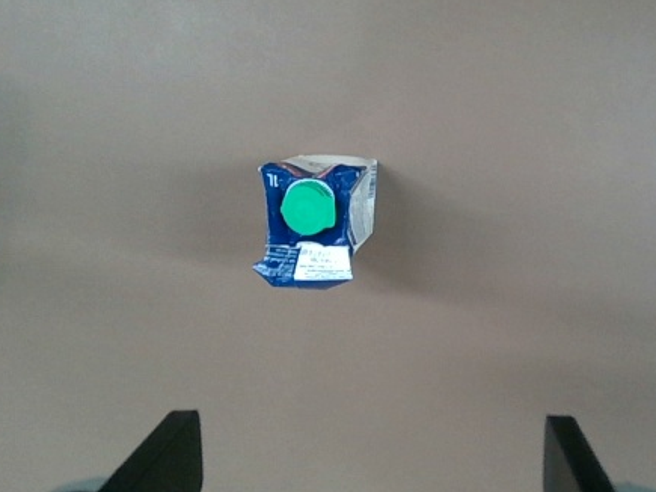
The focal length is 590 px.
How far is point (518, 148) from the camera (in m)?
0.549
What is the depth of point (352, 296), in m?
0.567
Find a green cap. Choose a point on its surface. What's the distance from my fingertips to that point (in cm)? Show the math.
Where the fingertips would meet: at (378, 429), depth ≈ 16.4 cm
Green cap: at (308, 207), depth ≈ 35.2 cm
Ahead = object depth − fingertip depth = 35.2 − 16.4 = 18.8 cm
Right of the fingertips ≈ -5.5 cm
Down from the fingertips ≈ -6.5 cm
Total distance = √(ahead² + right² + down²) = √(18.8² + (-5.5)² + (-6.5)²) = 20.6 cm
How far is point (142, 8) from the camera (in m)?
0.524
